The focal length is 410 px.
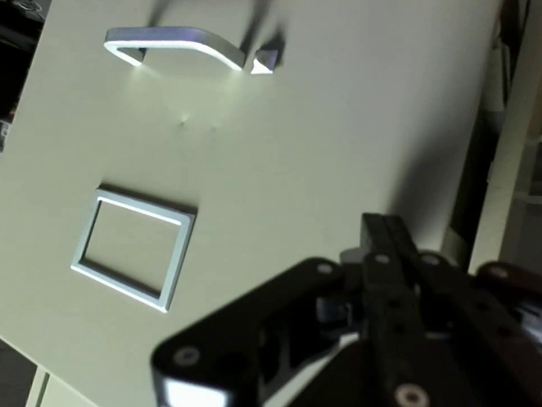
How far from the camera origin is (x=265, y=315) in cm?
9.9

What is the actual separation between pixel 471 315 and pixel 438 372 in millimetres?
24

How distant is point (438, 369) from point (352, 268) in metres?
0.06

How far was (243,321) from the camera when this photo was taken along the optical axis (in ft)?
0.32

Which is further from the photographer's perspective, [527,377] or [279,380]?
[279,380]

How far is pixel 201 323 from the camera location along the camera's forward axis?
0.320ft

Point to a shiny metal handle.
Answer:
(173, 38)

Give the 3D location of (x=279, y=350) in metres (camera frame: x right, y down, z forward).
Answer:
(0.002, 0.037, 0.104)

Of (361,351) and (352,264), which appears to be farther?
(352,264)

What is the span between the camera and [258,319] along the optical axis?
97 mm

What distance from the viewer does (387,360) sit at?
0.07m

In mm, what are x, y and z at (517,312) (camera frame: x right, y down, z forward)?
(67, 30, 108)

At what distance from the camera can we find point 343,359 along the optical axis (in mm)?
88

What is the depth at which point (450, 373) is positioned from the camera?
0.08 meters

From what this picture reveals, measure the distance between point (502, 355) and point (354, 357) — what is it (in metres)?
0.03

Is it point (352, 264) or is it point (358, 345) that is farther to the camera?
point (352, 264)

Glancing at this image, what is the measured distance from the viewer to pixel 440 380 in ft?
0.23
